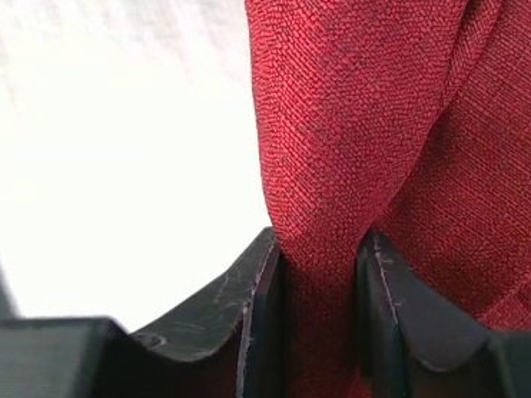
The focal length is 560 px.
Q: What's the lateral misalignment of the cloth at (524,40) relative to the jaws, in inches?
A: 1.8 in to the right, more or less.
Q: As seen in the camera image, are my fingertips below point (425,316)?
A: No.
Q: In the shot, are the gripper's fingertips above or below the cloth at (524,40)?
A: The gripper's fingertips appear below the cloth at (524,40) in the shot.
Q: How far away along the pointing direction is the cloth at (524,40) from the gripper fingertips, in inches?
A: About 0.9 in.
